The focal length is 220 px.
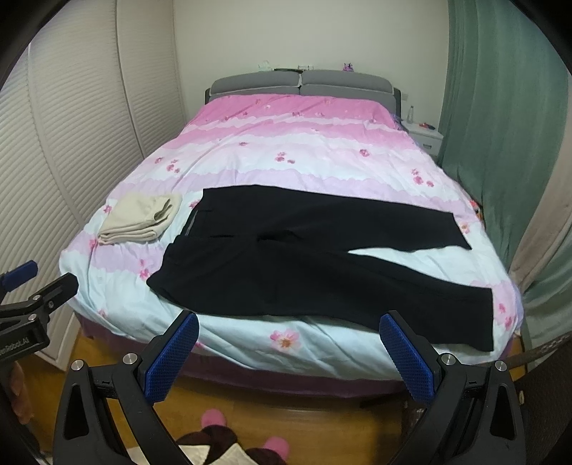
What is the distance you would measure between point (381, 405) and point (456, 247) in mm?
691

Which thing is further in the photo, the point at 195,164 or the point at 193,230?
the point at 195,164

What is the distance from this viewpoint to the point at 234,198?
692 millimetres

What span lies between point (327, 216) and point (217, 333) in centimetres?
42.7

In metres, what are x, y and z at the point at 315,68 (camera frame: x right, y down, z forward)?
(0.241, -1.718, 1.631)

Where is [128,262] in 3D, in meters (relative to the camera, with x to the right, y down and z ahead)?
(-0.516, 0.051, 0.566)

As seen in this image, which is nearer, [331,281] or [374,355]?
[374,355]

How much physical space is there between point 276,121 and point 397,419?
5.499 ft

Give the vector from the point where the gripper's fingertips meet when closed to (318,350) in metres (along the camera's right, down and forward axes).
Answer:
(0.051, 0.165, 0.260)

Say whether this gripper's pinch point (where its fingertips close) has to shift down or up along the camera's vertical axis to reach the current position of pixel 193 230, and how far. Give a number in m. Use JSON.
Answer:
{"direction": "up", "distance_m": 0.081}

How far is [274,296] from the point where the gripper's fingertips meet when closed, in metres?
0.336

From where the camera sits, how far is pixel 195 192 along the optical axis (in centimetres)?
75.7

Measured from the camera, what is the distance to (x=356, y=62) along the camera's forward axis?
1.504m

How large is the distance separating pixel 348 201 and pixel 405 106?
1.954 metres

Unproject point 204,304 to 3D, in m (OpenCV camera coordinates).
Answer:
(-0.186, 0.126, 0.441)

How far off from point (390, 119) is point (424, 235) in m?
1.112

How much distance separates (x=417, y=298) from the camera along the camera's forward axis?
0.433m

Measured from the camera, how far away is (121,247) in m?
0.611

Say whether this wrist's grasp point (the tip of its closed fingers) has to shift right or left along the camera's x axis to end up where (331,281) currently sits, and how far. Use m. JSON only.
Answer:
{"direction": "right", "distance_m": 0.087}

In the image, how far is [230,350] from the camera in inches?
16.47

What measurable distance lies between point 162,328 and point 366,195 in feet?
2.337

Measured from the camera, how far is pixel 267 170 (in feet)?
2.604

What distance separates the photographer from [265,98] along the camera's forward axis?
4.665ft

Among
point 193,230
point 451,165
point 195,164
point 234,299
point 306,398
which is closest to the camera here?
point 234,299

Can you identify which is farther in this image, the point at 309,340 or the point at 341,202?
the point at 341,202

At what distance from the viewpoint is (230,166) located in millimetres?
836

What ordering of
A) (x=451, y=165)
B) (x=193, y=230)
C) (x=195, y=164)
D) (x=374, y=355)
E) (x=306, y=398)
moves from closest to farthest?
(x=374, y=355), (x=193, y=230), (x=306, y=398), (x=195, y=164), (x=451, y=165)
